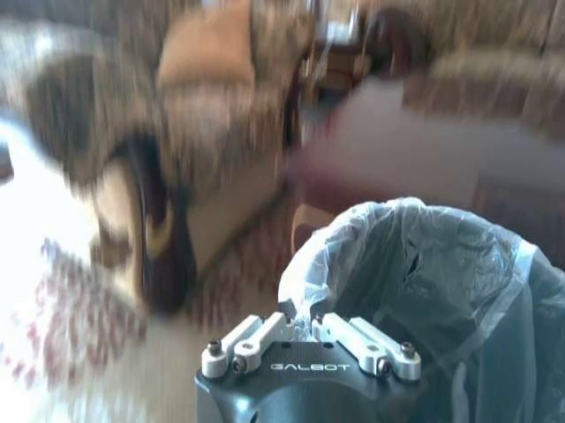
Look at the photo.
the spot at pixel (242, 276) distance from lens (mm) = 1082
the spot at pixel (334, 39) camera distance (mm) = 1784
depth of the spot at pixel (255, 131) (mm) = 1027
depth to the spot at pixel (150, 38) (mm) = 1273
